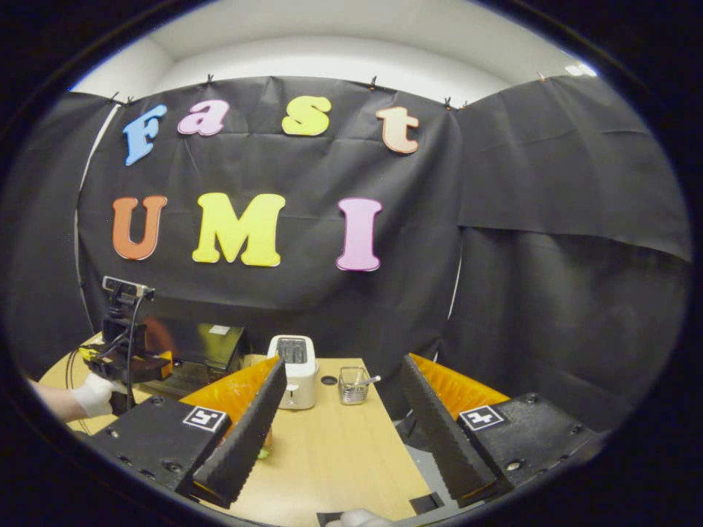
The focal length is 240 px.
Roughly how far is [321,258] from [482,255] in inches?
24.99

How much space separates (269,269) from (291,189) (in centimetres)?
35.4

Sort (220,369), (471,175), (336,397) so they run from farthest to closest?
(471,175)
(336,397)
(220,369)

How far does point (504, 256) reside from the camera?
719mm

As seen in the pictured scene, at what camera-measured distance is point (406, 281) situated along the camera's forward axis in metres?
0.949

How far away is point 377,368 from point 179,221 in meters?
1.101

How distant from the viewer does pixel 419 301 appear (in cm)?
95.3

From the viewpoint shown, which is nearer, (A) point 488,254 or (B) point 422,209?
(A) point 488,254

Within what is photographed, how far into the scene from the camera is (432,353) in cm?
100.8

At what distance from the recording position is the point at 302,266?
0.847m

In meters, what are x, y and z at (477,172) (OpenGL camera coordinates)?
(0.554, 0.449, -0.842)

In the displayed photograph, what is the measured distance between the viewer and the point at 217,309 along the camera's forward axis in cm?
78.5

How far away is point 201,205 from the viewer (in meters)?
0.742

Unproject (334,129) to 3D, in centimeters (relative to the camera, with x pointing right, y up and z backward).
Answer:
(-6.1, 63.9, -83.2)

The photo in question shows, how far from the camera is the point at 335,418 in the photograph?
49.1 cm

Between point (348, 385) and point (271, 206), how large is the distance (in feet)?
2.383

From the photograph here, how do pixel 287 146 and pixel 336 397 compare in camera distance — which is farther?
pixel 287 146
